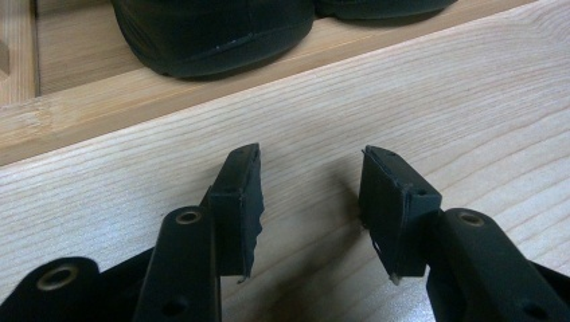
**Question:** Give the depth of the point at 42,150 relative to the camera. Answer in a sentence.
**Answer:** It's 115 mm away.

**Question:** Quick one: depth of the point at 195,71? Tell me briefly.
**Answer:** Looks like 114 mm.

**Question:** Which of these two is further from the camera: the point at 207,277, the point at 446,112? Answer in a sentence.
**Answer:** The point at 446,112 sits farther back.

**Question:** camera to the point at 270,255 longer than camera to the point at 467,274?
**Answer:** yep

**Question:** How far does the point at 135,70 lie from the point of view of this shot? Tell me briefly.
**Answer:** Somewhere near 126 mm.

